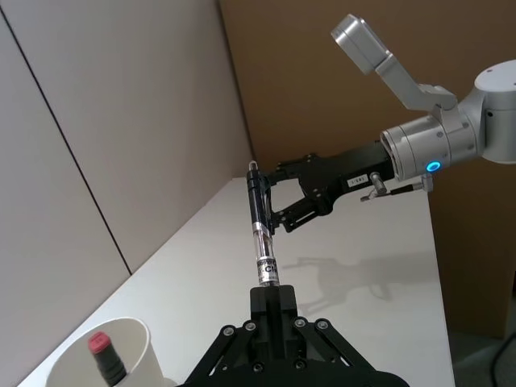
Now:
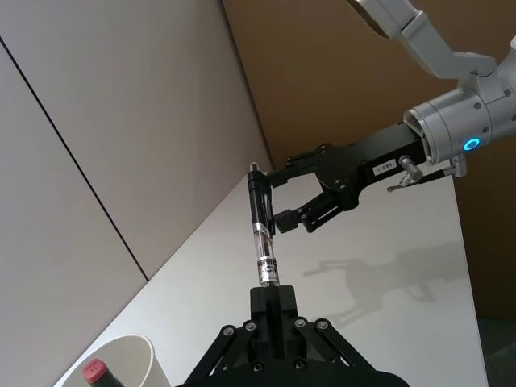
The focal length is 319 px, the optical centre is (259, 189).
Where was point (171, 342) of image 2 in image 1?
[155, 333]
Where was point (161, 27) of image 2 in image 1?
[162, 29]
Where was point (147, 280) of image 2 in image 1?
[130, 273]
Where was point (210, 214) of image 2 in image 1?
[194, 214]
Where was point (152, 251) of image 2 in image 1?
[137, 246]
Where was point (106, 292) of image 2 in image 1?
[90, 282]
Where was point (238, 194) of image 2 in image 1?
[223, 197]
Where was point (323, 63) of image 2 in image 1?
[313, 78]
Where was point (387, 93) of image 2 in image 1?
[371, 112]
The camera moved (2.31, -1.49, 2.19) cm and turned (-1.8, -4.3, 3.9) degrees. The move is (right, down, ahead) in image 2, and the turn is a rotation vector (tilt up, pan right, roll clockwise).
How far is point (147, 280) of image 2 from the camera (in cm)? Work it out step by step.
Same point in image 1: (130, 273)
Lens distortion: small
Corrected for the turn = (130, 273) rotated by (1.8, 4.3, -3.9) degrees = (163, 268)
Disparity in x = 163 − 147 = 16 px
Pixels from centre = 163 − 259 = -96 px
Depth = (focal length × move right − pixels from centre × move ahead) ÷ disparity = (319 × 2.31 − (-96) × 2.19) ÷ 16 = (736.89 − (-210.24)) ÷ 16 = 947.13 ÷ 16 = 59.2 cm
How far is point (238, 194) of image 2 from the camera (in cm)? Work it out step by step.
Same point in image 1: (223, 197)
Lens distortion: small
Corrected for the turn = (223, 197) rotated by (1.8, 4.3, -3.9) degrees = (247, 189)
Disparity in x = 247 − 238 = 9 px, too small to triangulate
Depth ≈ 81.5 cm
